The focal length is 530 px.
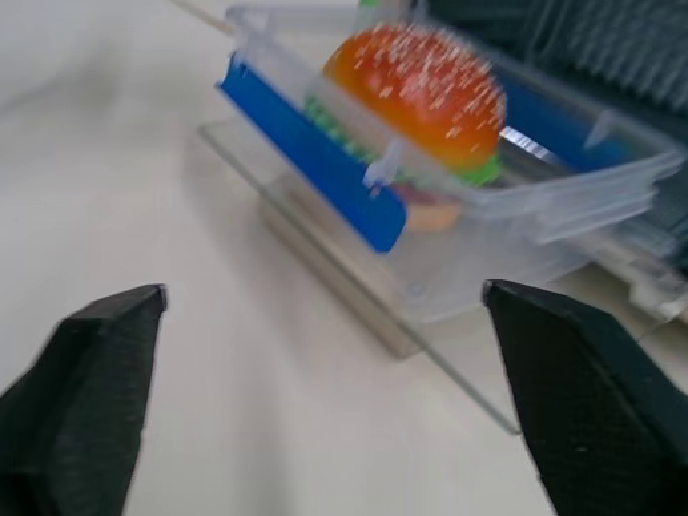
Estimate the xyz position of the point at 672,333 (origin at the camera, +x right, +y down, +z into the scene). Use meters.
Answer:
(0.165, 0.038, 0.277)

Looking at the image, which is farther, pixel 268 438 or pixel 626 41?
pixel 626 41

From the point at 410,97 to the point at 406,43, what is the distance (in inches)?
1.33

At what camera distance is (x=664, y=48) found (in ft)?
1.32

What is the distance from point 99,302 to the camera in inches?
3.25

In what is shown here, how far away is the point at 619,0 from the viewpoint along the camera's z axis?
412 millimetres

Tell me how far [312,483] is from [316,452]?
0.041 feet

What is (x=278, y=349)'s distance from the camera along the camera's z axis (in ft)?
0.75

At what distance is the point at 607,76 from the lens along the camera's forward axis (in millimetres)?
437

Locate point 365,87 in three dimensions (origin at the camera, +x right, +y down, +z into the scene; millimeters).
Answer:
(9, -76, 235)

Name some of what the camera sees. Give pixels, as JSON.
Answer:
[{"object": "container", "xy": [524, 212]}]

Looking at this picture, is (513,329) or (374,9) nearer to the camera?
(513,329)

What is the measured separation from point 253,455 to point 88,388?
135mm

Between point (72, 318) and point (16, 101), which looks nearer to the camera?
point (72, 318)

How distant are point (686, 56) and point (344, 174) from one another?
1.041 ft

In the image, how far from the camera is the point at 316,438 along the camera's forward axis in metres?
0.20

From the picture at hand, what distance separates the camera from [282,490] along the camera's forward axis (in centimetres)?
17.8

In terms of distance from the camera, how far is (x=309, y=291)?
0.849ft
